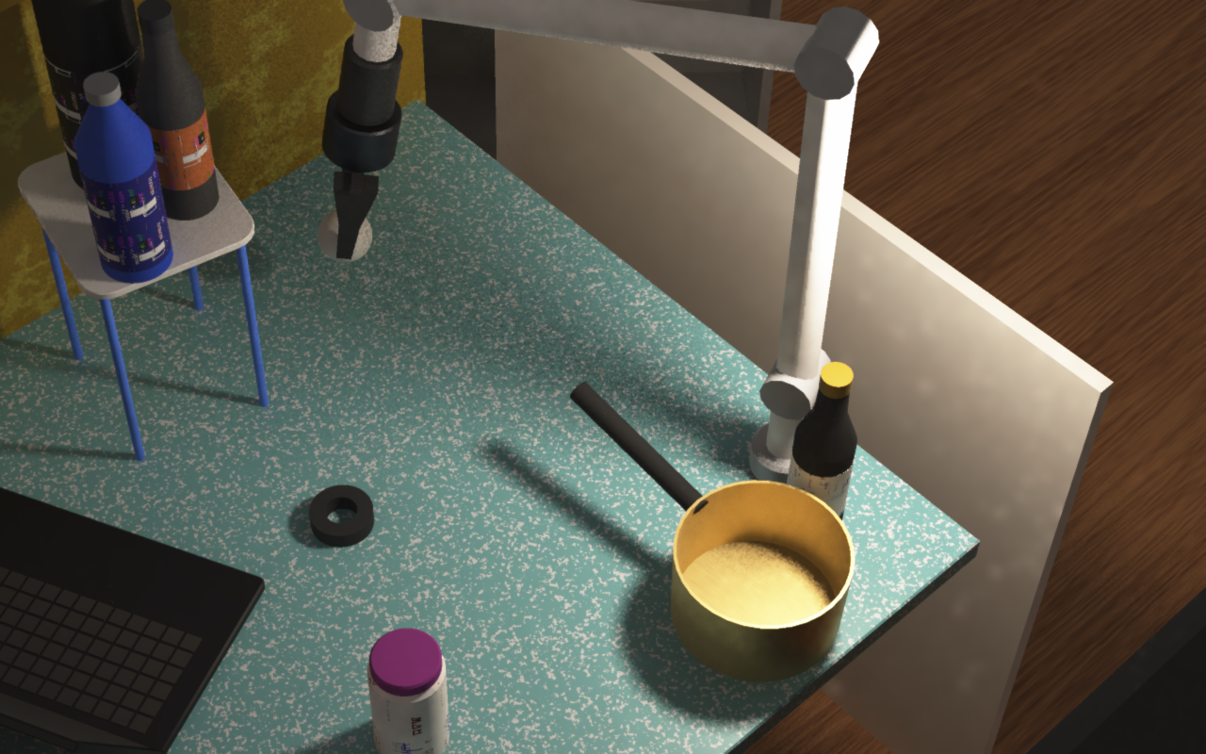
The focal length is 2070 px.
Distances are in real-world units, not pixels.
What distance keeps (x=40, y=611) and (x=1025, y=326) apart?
3.299 feet

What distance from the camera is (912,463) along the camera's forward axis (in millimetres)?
2344

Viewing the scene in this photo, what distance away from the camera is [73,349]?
2183 mm

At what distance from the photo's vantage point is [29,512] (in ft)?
6.720

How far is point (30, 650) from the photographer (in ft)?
6.374

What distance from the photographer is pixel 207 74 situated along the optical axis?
2196 millimetres

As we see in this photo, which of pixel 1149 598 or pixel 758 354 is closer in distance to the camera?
pixel 758 354

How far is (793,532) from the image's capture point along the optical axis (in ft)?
6.672

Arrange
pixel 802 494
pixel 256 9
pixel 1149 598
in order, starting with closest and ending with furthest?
pixel 802 494
pixel 256 9
pixel 1149 598

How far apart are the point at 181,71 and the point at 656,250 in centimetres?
80.9

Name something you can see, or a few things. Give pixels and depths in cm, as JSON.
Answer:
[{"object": "bottle", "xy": [826, 441], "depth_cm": 194.4}]

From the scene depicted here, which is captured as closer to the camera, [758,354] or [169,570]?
[169,570]

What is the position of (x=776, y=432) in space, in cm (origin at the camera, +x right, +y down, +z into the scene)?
(17.3, 5.5, 206.3)

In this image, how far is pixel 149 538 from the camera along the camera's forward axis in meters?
2.034

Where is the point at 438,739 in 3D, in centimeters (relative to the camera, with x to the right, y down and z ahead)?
(-14.8, 32.6, 186.7)

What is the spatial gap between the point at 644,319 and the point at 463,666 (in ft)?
1.581

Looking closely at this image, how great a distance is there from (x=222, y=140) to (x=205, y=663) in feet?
2.054

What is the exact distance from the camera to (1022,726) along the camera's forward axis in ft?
9.066
